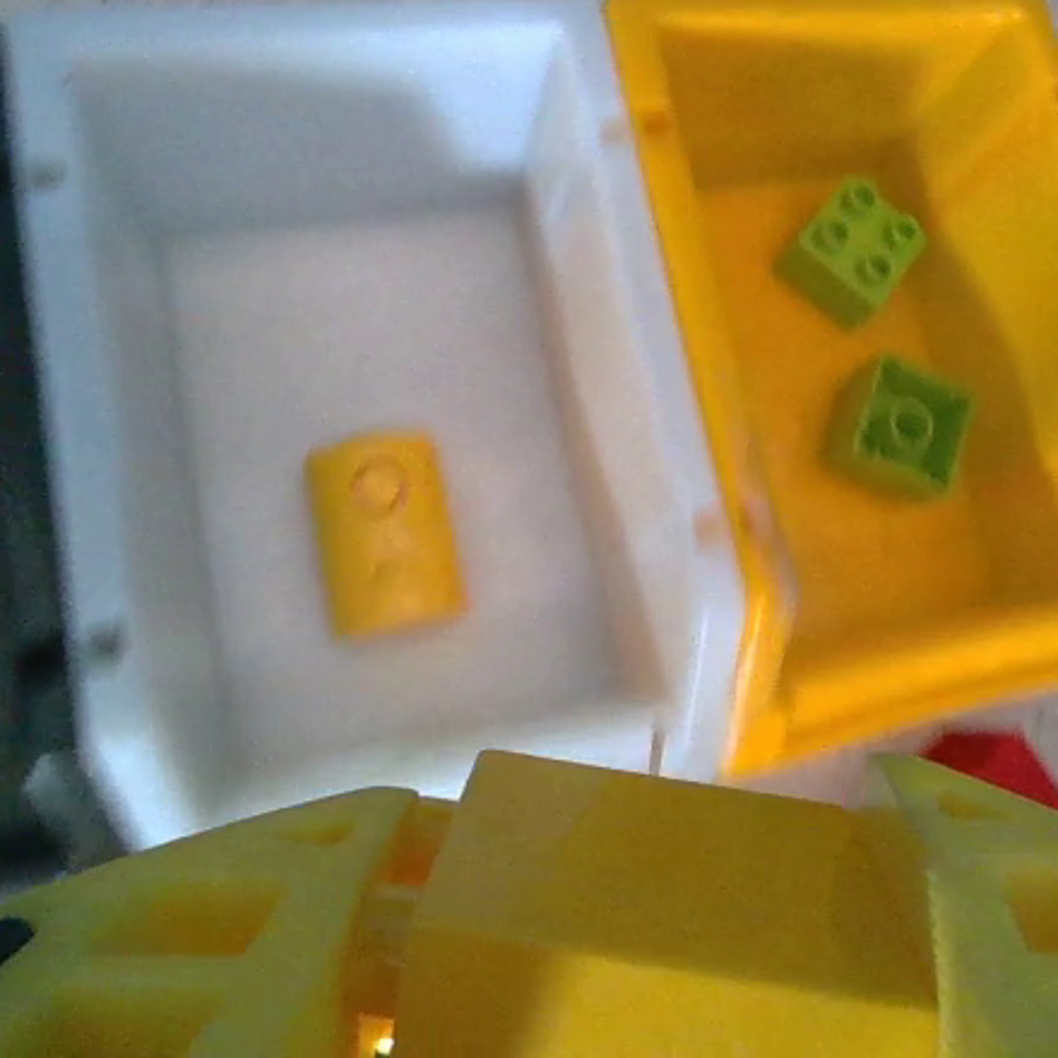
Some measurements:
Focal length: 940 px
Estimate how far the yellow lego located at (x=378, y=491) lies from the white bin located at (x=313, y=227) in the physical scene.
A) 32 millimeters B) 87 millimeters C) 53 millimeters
B
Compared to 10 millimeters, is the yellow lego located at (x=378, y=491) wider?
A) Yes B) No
A
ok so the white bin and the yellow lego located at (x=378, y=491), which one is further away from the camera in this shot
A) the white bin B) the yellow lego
A
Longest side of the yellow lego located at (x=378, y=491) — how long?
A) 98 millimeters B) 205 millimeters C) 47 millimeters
C
